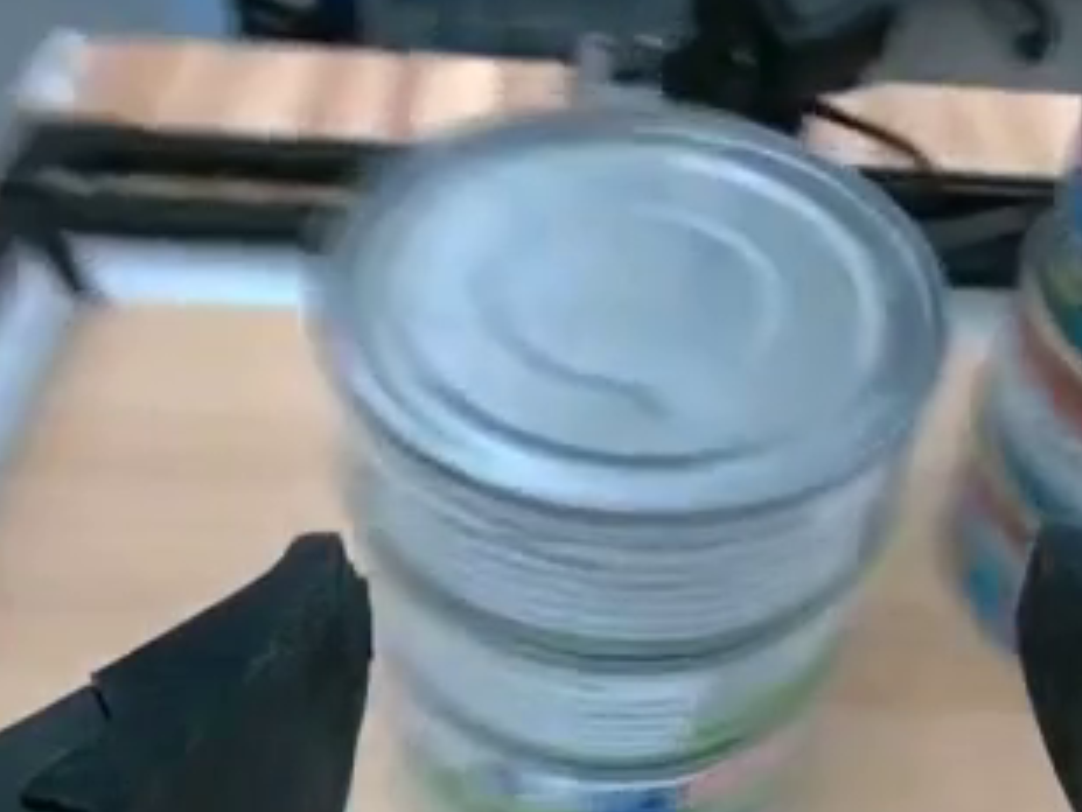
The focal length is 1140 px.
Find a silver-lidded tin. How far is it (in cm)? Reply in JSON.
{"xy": [635, 295], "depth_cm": 14.8}
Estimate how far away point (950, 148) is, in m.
0.634
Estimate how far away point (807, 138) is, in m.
0.632
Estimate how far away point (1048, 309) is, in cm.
21.4
